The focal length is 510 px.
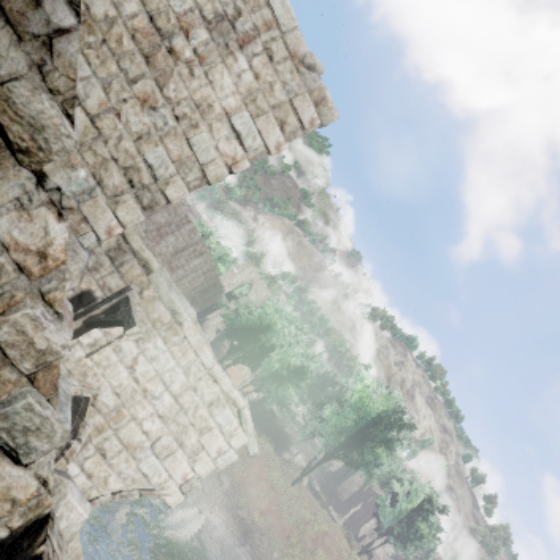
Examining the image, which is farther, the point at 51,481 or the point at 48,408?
the point at 51,481

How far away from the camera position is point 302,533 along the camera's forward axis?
4440 cm

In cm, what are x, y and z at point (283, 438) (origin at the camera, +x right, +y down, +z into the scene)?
(89, 1652, 5836)

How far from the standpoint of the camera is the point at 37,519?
5.83 m

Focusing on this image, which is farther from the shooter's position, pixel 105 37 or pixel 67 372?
pixel 67 372

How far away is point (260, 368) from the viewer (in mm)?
49685

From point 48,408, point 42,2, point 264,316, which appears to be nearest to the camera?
point 42,2

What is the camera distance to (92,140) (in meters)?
9.03

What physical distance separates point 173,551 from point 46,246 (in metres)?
28.7

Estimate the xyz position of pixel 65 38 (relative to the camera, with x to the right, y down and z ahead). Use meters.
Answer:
(-1.72, -2.01, 4.28)

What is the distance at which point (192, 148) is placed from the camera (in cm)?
945

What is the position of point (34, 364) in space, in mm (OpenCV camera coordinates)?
(-2149, 689, 5191)

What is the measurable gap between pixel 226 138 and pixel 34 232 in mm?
5420

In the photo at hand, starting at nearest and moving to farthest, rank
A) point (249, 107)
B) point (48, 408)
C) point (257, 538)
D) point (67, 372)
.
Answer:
point (48, 408), point (249, 107), point (67, 372), point (257, 538)

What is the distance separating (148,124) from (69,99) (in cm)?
491

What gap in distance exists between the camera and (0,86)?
14.0ft

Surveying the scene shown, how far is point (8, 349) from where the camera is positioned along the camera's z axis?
199 inches

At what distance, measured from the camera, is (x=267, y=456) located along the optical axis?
151 ft

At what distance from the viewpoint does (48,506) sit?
588 cm

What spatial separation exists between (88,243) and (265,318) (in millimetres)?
44998

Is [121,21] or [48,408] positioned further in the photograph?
[121,21]

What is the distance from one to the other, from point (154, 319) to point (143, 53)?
5.26m

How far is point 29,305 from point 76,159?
15.8ft
